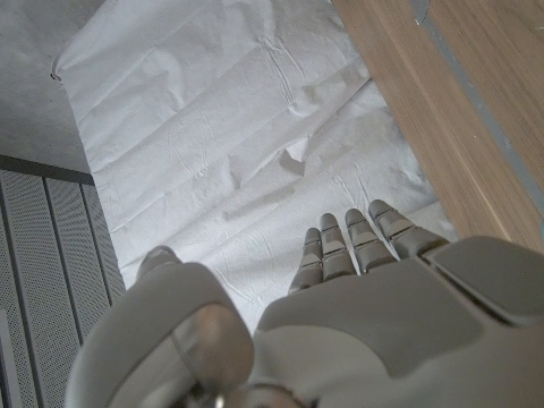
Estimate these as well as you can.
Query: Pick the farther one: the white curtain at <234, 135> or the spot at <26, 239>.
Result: spot at <26, 239>
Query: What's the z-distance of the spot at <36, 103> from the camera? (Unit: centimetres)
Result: 109.9
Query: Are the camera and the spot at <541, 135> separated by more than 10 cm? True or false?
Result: true
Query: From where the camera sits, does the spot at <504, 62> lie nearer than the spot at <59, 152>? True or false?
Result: true
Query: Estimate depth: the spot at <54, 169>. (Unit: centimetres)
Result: 147.0
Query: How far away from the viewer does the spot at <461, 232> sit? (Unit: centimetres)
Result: 48.6
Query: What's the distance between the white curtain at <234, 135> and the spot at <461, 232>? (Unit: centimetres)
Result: 57.0
